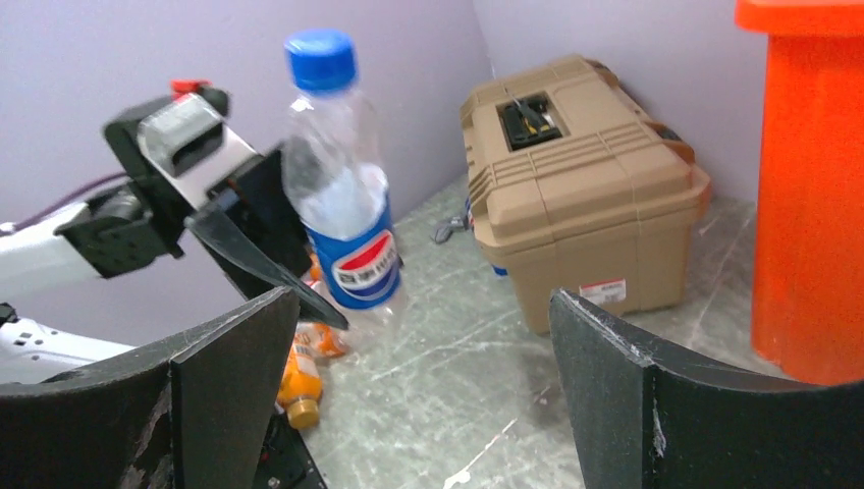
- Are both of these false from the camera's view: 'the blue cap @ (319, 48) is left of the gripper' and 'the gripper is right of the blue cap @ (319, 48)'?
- no
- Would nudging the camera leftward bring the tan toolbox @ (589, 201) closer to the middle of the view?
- no
